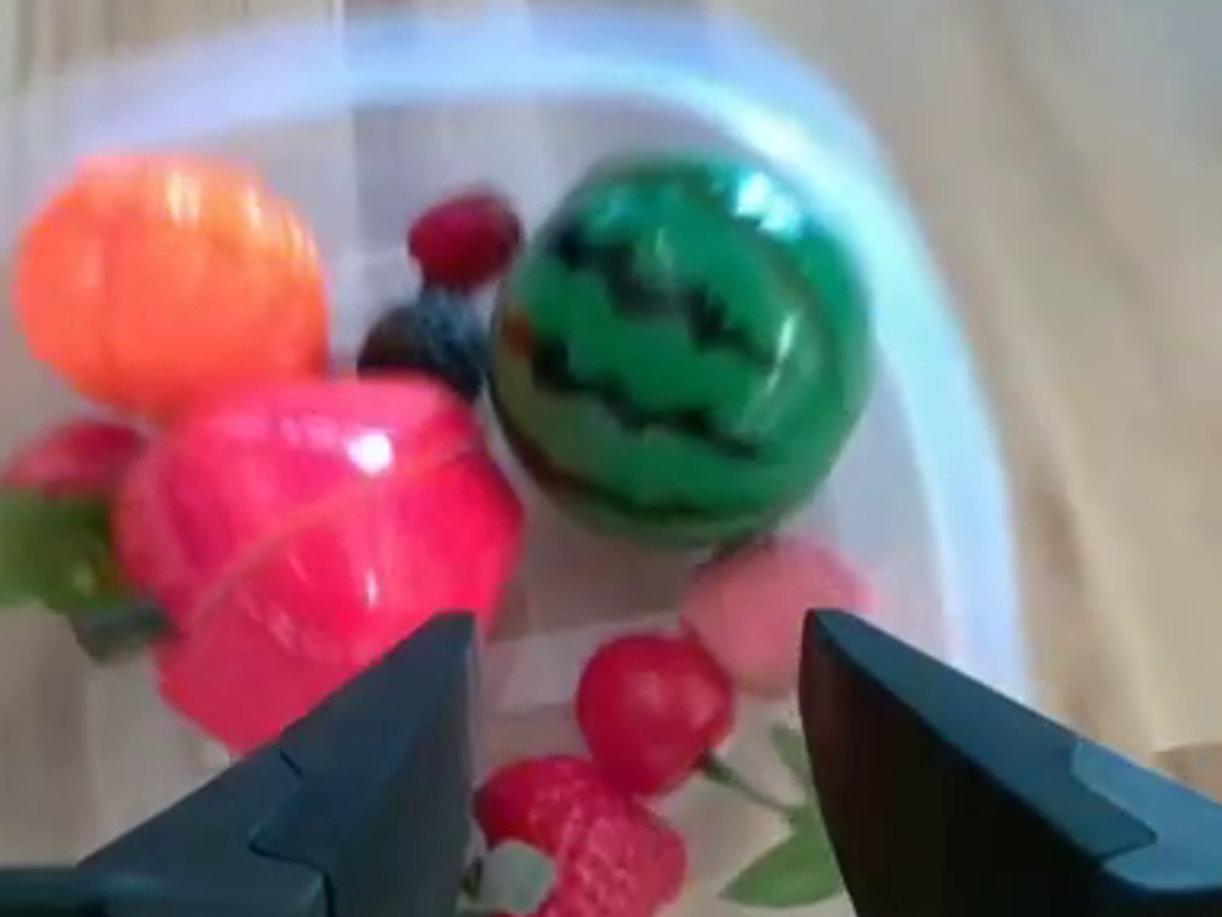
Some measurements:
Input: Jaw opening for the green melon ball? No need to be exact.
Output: 2 inches.
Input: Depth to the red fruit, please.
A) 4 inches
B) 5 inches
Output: B
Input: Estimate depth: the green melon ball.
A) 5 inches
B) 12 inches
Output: A
